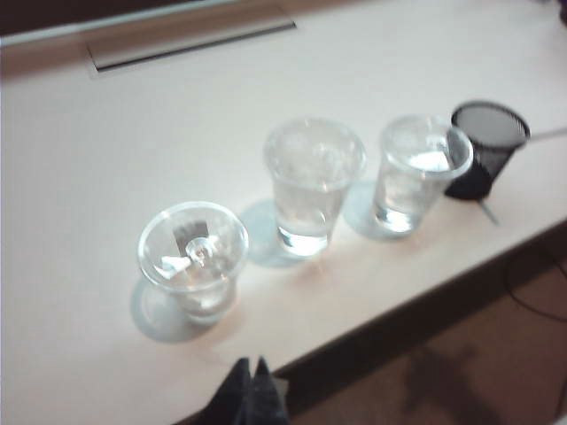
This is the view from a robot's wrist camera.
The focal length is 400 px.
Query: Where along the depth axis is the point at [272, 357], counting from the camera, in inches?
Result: Roughly 16 in
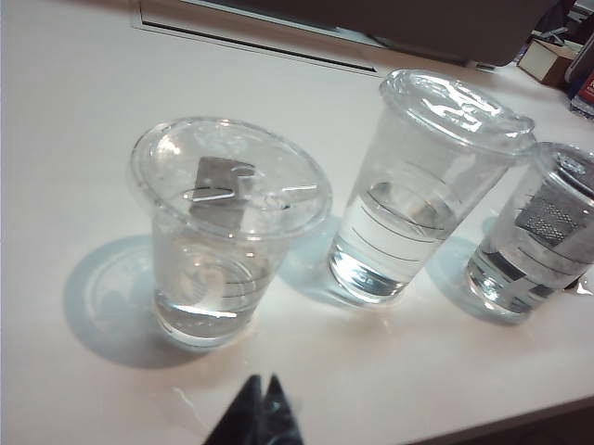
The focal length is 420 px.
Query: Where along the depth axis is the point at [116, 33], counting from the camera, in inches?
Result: Roughly 21 in
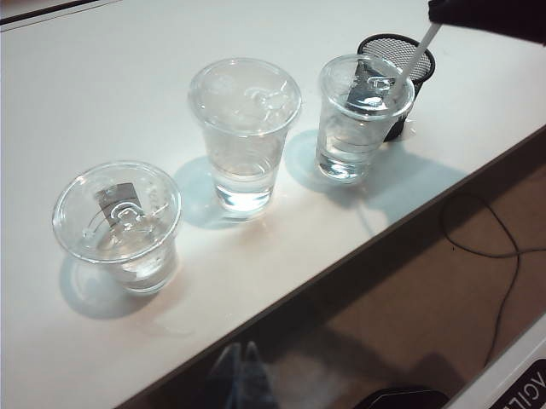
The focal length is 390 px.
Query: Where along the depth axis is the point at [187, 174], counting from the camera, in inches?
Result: Roughly 18 in
